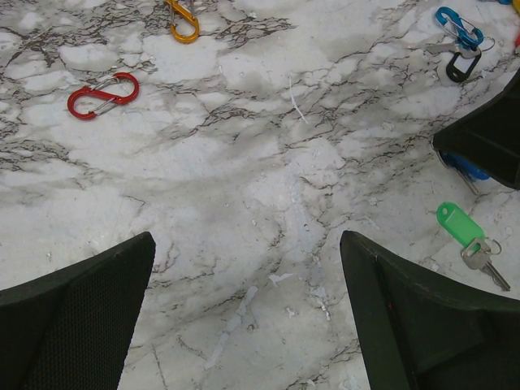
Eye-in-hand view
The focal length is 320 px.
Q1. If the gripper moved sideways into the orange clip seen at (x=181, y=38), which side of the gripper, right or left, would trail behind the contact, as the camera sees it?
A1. right

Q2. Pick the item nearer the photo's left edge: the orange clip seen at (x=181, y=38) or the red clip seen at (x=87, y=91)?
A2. the red clip

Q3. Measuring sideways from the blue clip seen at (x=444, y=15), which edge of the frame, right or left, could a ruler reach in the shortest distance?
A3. right

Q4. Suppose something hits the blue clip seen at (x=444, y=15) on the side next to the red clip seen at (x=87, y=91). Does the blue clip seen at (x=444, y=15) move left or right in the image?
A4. right

